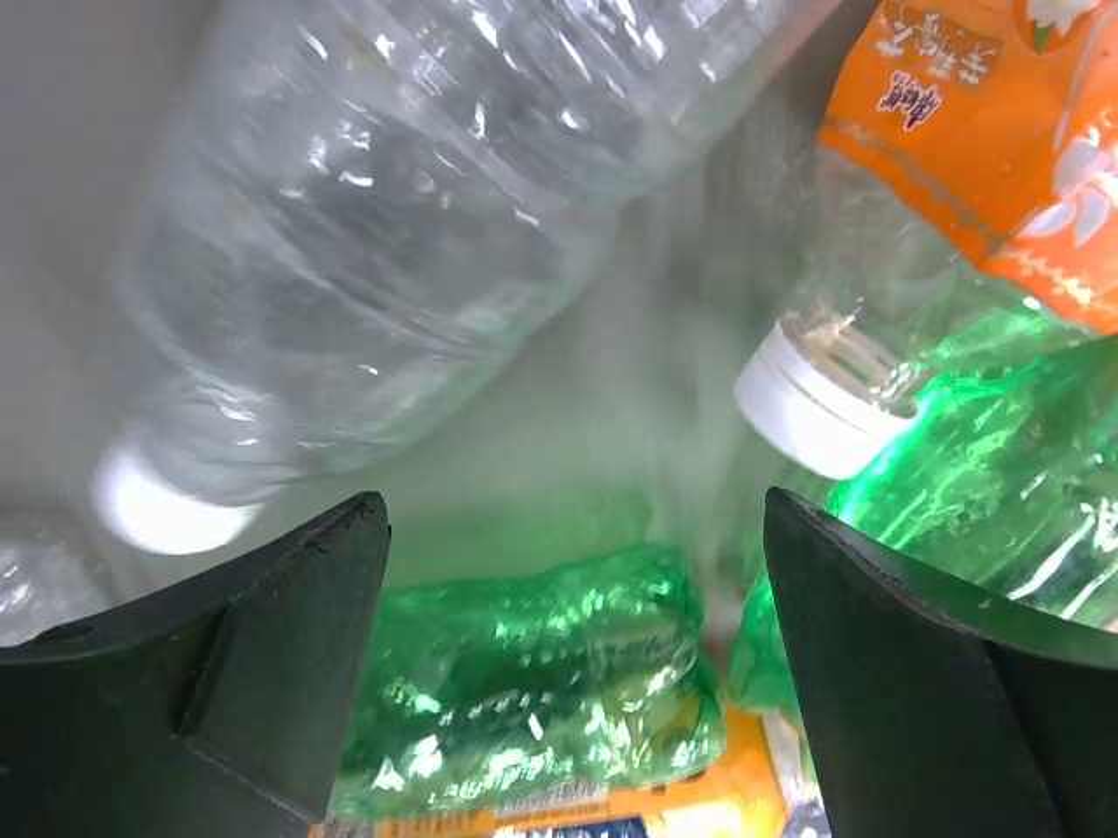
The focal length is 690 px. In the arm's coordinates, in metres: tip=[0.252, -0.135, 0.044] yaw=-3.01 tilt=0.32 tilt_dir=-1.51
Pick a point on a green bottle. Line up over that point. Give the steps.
Green bottle: at (996, 489)
Where the gripper would land: (570, 431)
Gap right in the picture ≈ 0.079 m
Gap up in the picture ≈ 0.017 m (measured parallel to the ground, though from here the point appears below the landing spot)
Picture right, in the arm's axes = (cos(yaw), sin(yaw)) = (cos(-3.01), sin(-3.01)) = (-0.991, -0.131)
Picture up, in the arm's axes = (-sin(yaw), cos(yaw)) = (0.131, -0.991)
Move = gap right × picture right + gap up × picture up = 0.079 × (-0.991, -0.131) + 0.017 × (0.131, -0.991) = (-0.076, -0.027) m
Goal = tip + move = (0.252, -0.135) + (-0.076, -0.027) = (0.176, -0.162) m
Distance to move = √((-0.076)² + (-0.027)²) = 0.081 m
Lined up before moving (within 0.02 m)? 0.081 ≥ 0.02, so no
